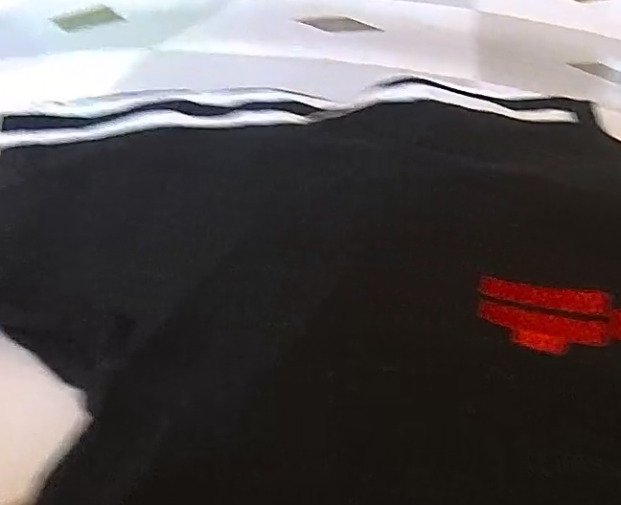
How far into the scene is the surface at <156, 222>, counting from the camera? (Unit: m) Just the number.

0.235

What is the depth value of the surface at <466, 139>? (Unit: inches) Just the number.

10.8

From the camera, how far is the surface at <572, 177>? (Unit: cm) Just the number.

26.1

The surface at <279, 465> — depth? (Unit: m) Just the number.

0.161

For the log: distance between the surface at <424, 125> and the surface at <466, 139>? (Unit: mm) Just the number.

18

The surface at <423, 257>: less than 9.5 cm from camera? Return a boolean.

False

